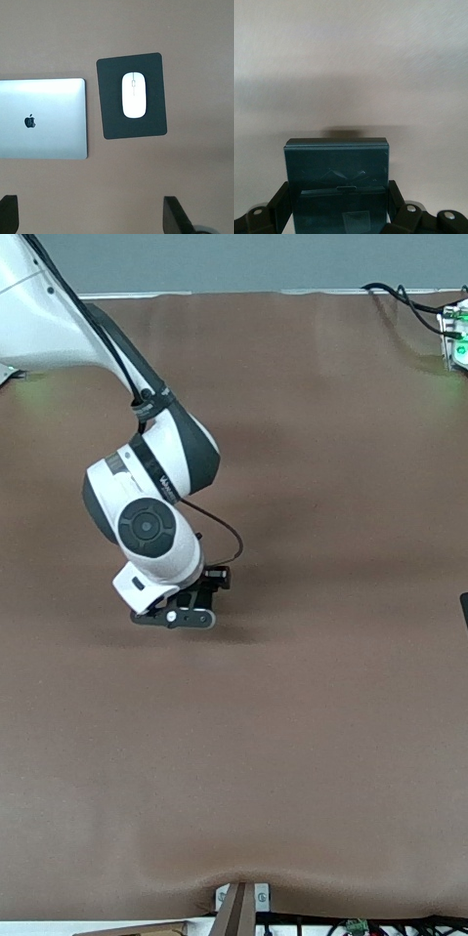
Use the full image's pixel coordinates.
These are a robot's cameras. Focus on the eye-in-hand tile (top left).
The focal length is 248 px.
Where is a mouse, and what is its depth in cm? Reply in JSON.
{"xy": [134, 94], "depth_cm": 61.3}
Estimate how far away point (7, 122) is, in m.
0.663
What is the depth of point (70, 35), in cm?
62.7
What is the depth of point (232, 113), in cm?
61.2
